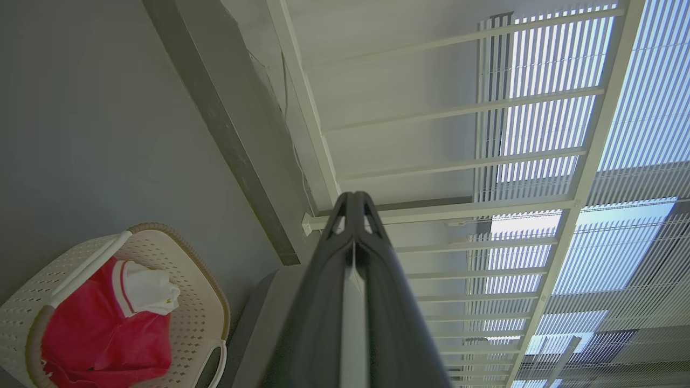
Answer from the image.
- pixel (597,94) range from camera: 65.9 cm.
- pixel (112,100) / pixel (285,254) distance: 66.9 cm.
- deeper of pixel (112,100) and pixel (554,267): Pixel (554,267).
- pixel (487,310) camera range: 124.1 cm.
- depth gap pixel (454,337) vs pixel (457,247): 27.6 cm.
- distance from camera to pixel (285,254): 94.8 cm.
